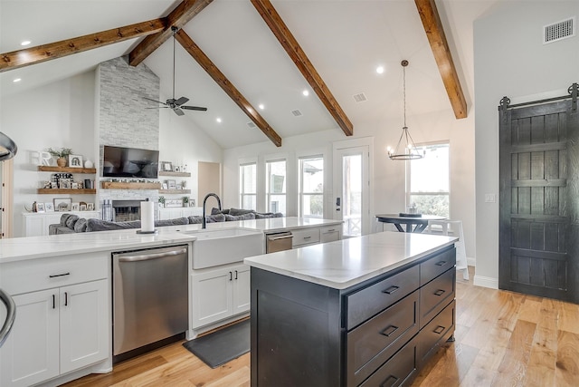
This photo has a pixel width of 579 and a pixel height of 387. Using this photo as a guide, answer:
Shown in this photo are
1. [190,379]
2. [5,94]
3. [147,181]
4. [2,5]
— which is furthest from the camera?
[147,181]

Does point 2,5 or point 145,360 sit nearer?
point 145,360

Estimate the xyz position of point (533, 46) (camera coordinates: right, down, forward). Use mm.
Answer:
(2966, -1783, 3656)

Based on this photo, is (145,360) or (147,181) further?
(147,181)

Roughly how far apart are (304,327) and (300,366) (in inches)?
7.6

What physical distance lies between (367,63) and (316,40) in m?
0.99

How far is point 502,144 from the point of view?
388 centimetres

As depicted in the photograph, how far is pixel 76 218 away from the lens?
4.05 meters

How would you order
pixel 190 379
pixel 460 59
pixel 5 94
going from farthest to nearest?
pixel 5 94, pixel 460 59, pixel 190 379

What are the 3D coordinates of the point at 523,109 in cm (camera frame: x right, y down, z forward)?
(289, -104, 372)

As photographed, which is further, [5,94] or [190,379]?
[5,94]

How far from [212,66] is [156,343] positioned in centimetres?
603

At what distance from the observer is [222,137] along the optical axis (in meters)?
9.73

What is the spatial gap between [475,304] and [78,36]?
6.66 m

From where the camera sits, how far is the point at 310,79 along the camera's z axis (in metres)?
5.82

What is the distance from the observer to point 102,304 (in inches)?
83.6

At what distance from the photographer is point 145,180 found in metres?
7.89

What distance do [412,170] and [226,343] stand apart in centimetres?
482

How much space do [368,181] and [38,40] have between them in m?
6.02

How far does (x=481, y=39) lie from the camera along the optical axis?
4.05 metres

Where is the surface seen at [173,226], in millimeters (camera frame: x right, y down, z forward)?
(-1391, 390, 3596)

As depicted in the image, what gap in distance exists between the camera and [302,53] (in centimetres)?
552

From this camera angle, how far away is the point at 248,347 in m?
2.50
